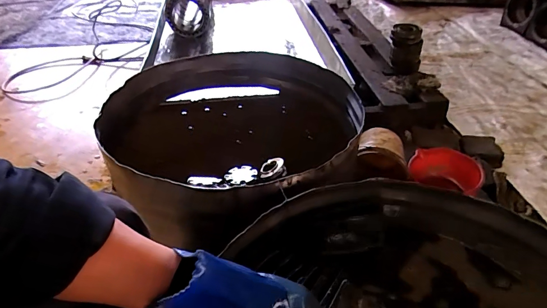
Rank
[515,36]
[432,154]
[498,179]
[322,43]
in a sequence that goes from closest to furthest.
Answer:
[432,154] < [498,179] < [322,43] < [515,36]

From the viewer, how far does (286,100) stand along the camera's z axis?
0.884 m

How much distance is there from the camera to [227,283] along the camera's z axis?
0.278 m

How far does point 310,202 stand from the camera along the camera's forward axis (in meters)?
0.509

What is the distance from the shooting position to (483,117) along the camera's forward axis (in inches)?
45.06

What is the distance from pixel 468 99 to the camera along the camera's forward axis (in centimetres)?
123.0

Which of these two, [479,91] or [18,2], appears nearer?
[479,91]

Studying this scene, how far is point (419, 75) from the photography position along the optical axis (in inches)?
42.83

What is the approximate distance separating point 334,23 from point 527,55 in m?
0.763

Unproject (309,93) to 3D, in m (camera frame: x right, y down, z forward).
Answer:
(0.083, -0.141, 0.833)

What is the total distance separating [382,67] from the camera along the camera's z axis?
119.7 cm

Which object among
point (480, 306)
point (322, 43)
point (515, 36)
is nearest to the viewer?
point (480, 306)

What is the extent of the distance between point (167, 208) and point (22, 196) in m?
0.303

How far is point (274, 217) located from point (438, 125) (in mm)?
787

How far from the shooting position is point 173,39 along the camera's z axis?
1.384 metres

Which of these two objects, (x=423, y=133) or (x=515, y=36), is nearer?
(x=423, y=133)

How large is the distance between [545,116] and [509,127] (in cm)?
16.5

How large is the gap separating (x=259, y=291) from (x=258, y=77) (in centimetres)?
63.9

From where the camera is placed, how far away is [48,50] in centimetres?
158.3

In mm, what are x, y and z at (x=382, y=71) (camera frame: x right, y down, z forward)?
(361, -274, 1182)

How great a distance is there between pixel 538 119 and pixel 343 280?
1.066 m

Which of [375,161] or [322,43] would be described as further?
[322,43]

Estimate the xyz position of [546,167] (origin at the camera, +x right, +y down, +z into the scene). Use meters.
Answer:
(0.771, 0.037, 1.011)
